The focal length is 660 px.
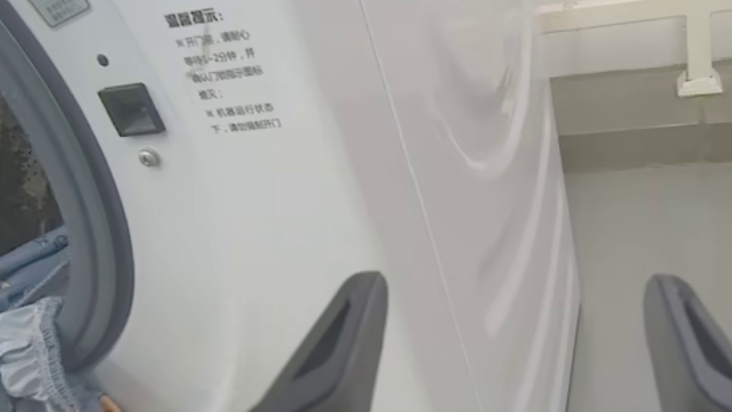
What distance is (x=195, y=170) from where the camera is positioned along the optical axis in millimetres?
304

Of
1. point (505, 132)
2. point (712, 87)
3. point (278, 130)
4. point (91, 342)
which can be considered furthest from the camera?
point (712, 87)

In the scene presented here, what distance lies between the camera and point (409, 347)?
11.69 inches

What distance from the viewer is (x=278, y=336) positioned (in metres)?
0.32

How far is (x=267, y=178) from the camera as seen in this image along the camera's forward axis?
27.0 cm

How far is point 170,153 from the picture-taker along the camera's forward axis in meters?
0.30

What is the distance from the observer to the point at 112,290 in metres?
0.37

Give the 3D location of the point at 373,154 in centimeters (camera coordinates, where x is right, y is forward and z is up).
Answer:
(0.3, 27.5, 2.1)

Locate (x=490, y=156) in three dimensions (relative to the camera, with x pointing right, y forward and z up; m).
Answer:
(0.083, 0.437, 0.034)

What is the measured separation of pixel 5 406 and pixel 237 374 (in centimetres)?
15.6

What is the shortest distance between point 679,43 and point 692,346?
3.973 feet

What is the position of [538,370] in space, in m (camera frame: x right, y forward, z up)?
(0.144, 0.535, -0.140)

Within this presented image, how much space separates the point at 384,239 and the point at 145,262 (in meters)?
0.14

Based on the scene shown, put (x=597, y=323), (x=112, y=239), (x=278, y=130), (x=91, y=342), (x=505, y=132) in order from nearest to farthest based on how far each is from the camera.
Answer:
(x=278, y=130) → (x=112, y=239) → (x=91, y=342) → (x=505, y=132) → (x=597, y=323)

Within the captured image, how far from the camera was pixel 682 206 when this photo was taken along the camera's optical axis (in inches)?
35.94

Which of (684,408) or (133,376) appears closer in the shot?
(684,408)

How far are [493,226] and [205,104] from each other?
23.0 cm

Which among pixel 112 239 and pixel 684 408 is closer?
pixel 684 408

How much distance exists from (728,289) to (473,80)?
0.53 meters

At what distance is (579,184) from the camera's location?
1.05m

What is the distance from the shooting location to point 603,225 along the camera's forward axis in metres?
0.94

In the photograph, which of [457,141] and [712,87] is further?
[712,87]

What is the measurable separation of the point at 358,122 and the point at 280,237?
5.9 cm
